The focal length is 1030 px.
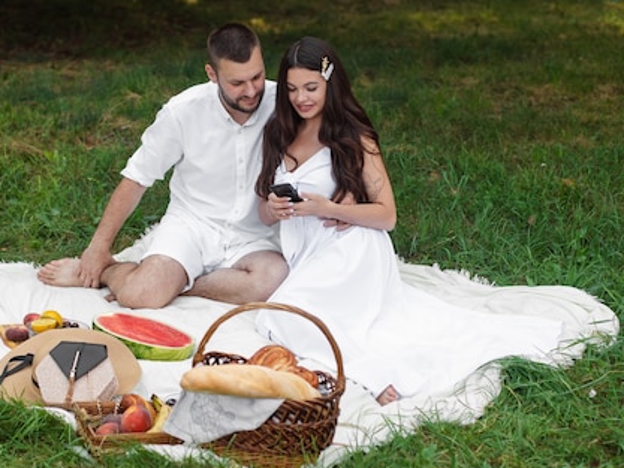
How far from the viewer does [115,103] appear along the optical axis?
27.5ft

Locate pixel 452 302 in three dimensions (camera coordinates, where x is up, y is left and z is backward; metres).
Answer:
(-0.34, -0.70, -5.20)

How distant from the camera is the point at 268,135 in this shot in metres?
5.11

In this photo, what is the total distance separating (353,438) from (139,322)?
4.49 ft

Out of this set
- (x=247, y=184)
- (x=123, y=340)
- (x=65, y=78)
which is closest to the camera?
(x=123, y=340)

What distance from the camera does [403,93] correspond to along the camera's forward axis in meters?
8.70

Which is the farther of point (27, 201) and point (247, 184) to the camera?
point (27, 201)

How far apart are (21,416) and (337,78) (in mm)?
2131

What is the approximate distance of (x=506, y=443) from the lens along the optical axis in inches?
150

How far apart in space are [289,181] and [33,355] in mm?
1530

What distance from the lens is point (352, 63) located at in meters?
10.1

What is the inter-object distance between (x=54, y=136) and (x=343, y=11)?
730cm

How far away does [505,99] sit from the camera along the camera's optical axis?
885 centimetres

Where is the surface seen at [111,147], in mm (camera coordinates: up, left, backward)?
(628, 1451, -7397)

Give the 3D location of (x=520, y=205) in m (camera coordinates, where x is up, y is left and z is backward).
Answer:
(0.17, -1.24, -6.23)

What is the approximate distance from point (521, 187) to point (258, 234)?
6.37 ft

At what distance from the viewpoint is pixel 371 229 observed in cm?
491

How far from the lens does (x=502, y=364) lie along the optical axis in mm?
4366

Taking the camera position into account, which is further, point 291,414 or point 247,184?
point 247,184

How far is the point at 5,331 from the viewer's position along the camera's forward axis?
181 inches

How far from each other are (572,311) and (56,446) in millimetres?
2442

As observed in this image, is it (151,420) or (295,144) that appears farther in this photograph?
(295,144)

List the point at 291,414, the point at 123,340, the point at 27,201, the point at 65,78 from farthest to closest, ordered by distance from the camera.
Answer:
the point at 65,78 > the point at 27,201 > the point at 123,340 > the point at 291,414
